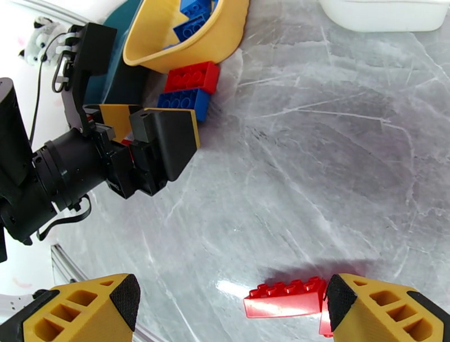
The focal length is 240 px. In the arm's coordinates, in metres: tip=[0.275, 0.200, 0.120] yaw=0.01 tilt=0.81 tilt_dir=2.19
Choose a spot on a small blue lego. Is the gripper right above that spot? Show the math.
Small blue lego: pixel (194, 99)
Going straight down, the gripper lands at: (304, 248)
Offset right in the picture ≈ -0.104 m
Offset up in the picture ≈ 0.151 m
Picture right, in the arm's axes = (cos(yaw), sin(yaw)) = (cos(0.01), sin(0.01)) = (1.000, 0.010)
Picture up, in the arm's axes = (-sin(yaw), cos(yaw)) = (-0.010, 1.000)
Move = offset right × picture right + offset up × picture up = -0.104 × (1.000, 0.010) + 0.151 × (-0.010, 1.000) = (-0.106, 0.150) m
Goal = tip + move = (0.275, 0.200) + (-0.106, 0.150) = (0.169, 0.350) m
Length of the move = √((-0.106)² + 0.150²) = 0.184 m
Lined up (within 0.02 m)? 0.184 ≥ 0.02, so no
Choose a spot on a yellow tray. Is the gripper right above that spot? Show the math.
Yellow tray: pixel (216, 40)
Going straight down, the gripper lands at: (304, 248)
Offset right in the picture ≈ -0.057 m
Offset up in the picture ≈ 0.193 m
Picture right, in the arm's axes = (cos(yaw), sin(yaw)) = (cos(0.01), sin(0.01)) = (1.000, 0.010)
Picture up, in the arm's axes = (-sin(yaw), cos(yaw)) = (-0.010, 1.000)
Move = offset right × picture right + offset up × picture up = -0.057 × (1.000, 0.010) + 0.193 × (-0.010, 1.000) = (-0.059, 0.192) m
Goal = tip + move = (0.275, 0.200) + (-0.059, 0.192) = (0.216, 0.392) m
Length of the move = √((-0.059)² + 0.192²) = 0.201 m
Lined up (within 0.02 m)? 0.201 ≥ 0.02, so no
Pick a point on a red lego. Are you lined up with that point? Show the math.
Red lego: pixel (202, 75)
Going straight down, the gripper lands at: (304, 248)
Offset right in the picture ≈ -0.090 m
Offset up in the picture ≈ 0.174 m
Picture right, in the arm's axes = (cos(yaw), sin(yaw)) = (cos(0.01), sin(0.01)) = (1.000, 0.010)
Picture up, in the arm's axes = (-sin(yaw), cos(yaw)) = (-0.010, 1.000)
Move = offset right × picture right + offset up × picture up = -0.090 × (1.000, 0.010) + 0.174 × (-0.010, 1.000) = (-0.092, 0.173) m
Goal = tip + move = (0.275, 0.200) + (-0.092, 0.173) = (0.183, 0.373) m
Length of the move = √((-0.092)² + 0.173²) = 0.196 m
Lined up (within 0.02 m)? 0.196 ≥ 0.02, so no
